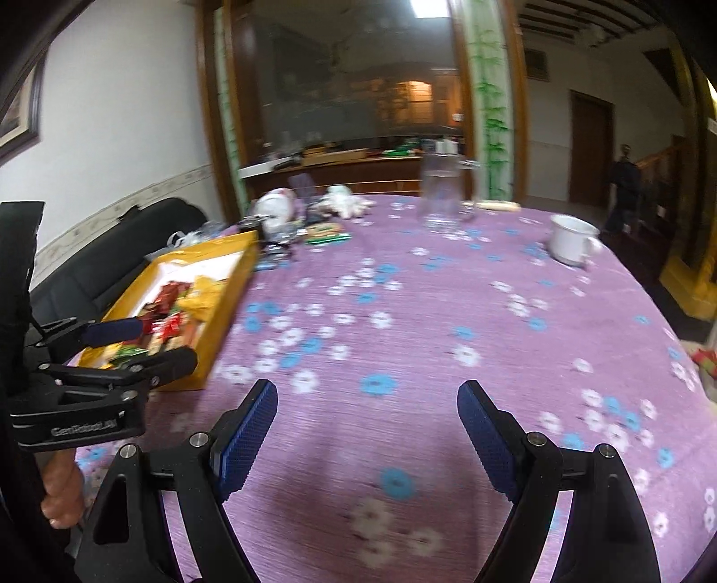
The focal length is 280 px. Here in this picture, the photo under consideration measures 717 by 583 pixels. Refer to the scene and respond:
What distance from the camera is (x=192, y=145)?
54.50 inches

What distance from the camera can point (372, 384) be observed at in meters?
0.23

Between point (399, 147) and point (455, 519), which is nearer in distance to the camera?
point (455, 519)

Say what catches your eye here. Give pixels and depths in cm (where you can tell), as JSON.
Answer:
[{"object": "black seat", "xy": [112, 259]}, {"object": "white pot", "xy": [275, 204], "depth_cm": 57.0}, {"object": "green packet", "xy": [325, 233], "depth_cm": 50.2}, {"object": "white mug", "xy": [571, 239], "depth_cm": 33.2}, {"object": "clear glass jar", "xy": [441, 193]}]

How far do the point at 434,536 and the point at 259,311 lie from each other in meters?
0.29

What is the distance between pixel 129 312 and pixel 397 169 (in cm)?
116.3

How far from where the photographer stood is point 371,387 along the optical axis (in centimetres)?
22.2

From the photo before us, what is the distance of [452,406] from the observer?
0.20 m

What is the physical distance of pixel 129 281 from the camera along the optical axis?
0.92 meters

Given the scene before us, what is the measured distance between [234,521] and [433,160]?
1.801ft

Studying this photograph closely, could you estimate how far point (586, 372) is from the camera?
0.19 m

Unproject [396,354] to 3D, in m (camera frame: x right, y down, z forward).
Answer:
(0.028, 0.042, 0.251)

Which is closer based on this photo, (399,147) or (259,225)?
(259,225)

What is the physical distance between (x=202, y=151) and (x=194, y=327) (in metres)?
1.92

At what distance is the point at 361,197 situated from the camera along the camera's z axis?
2.287ft

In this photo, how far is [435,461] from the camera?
0.16 meters

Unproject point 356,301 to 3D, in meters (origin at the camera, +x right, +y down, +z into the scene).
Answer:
(-0.012, -0.009, 0.327)

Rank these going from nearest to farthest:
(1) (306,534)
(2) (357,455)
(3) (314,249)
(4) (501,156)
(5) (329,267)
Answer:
(1) (306,534) < (2) (357,455) < (5) (329,267) < (3) (314,249) < (4) (501,156)
